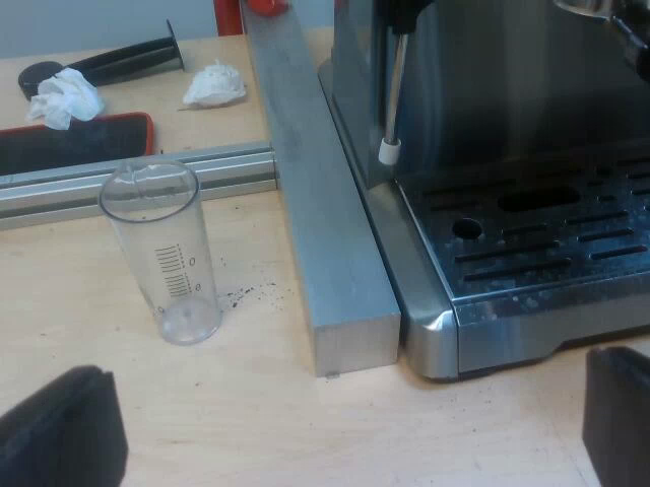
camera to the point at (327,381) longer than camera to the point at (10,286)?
nope
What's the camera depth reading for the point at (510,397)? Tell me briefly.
Looks like 36.4 centimetres.
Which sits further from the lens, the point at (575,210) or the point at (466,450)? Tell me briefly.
The point at (575,210) lies farther out.
